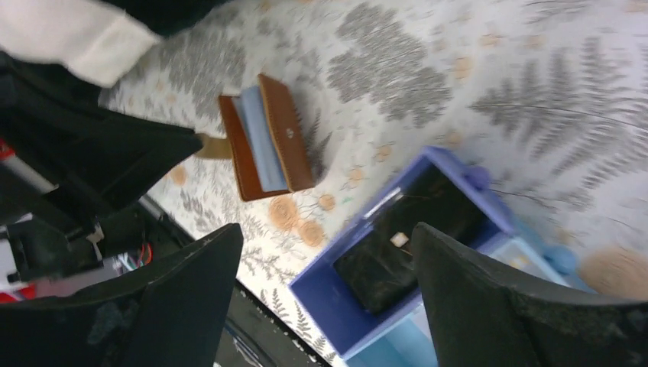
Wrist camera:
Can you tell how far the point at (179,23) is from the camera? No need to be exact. Approx. 32 cm.
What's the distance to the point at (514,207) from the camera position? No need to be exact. Approx. 26 cm.
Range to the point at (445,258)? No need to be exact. Approx. 10 cm.
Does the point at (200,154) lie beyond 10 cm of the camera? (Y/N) Y.
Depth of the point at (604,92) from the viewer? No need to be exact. Approx. 23 cm.
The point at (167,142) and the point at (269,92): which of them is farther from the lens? The point at (269,92).
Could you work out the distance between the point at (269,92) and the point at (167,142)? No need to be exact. Approx. 10 cm.
